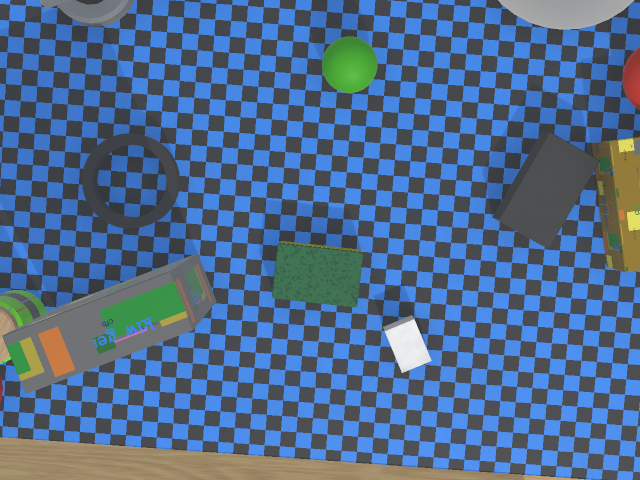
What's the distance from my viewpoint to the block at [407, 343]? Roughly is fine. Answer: 43 in
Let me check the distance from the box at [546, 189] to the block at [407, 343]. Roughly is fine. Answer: 8 in
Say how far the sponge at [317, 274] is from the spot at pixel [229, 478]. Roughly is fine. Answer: 30 in
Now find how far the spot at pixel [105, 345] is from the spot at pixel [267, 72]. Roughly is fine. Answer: 14 in
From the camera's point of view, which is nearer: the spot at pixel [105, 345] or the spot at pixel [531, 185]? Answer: the spot at pixel [105, 345]
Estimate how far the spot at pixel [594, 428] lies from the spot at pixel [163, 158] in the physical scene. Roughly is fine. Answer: 21 in
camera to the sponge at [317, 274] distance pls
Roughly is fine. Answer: 43 in
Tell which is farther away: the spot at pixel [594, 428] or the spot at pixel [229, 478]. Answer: the spot at pixel [229, 478]
